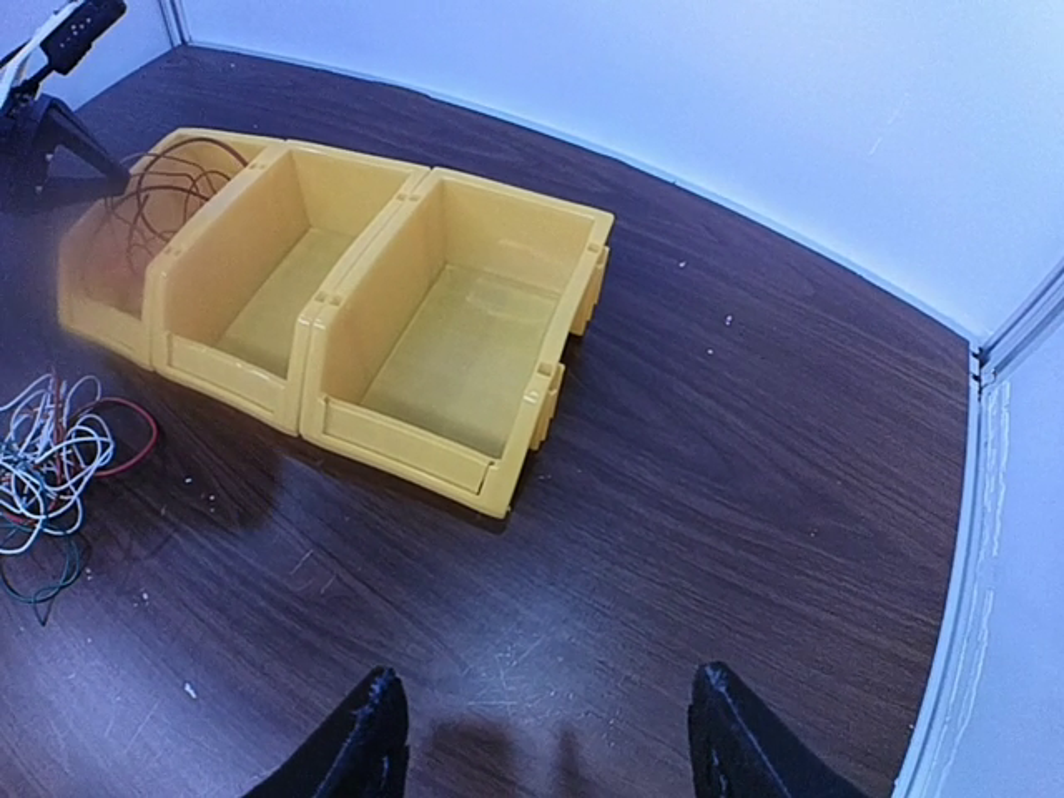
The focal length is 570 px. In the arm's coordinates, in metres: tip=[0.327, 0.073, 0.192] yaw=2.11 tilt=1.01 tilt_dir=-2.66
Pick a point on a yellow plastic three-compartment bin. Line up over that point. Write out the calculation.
Yellow plastic three-compartment bin: pixel (378, 306)
Where the gripper would land: (516, 719)
Offset right in the image ≈ -0.083 m
Offset up in the image ≈ 0.209 m
Image right, in the arm's axes = (cos(yaw), sin(yaw)) = (cos(2.11), sin(2.11)) = (-0.513, 0.858)
Image up, in the arm's axes = (-sin(yaw), cos(yaw)) = (-0.858, -0.513)
Move = offset right * image right + offset up * image up = -0.083 * (-0.513, 0.858) + 0.209 * (-0.858, -0.513) = (-0.137, -0.178) m
New position = tip + move = (0.327, 0.073) + (-0.137, -0.178) = (0.190, -0.105) m
Length of the move = sqrt((-0.137)^2 + (-0.178)^2) = 0.225 m
Lined up before the move (within 0.02 m)? 0.225 >= 0.02, so no
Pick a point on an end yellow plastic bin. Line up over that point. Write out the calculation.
End yellow plastic bin: pixel (434, 361)
Where the gripper would land: (516, 719)
Offset right in the image ≈ -0.053 m
Offset up in the image ≈ 0.207 m
Image right, in the arm's axes = (cos(yaw), sin(yaw)) = (cos(2.11), sin(2.11)) = (-0.513, 0.858)
Image up, in the arm's axes = (-sin(yaw), cos(yaw)) = (-0.858, -0.513)
Move = offset right * image right + offset up * image up = -0.053 * (-0.513, 0.858) + 0.207 * (-0.858, -0.513) = (-0.150, -0.152) m
New position = tip + move = (0.327, 0.073) + (-0.150, -0.152) = (0.177, -0.079) m
Length of the move = sqrt((-0.150)^2 + (-0.152)^2) = 0.214 m
Lined up before the move (within 0.02 m)? 0.214 >= 0.02, so no
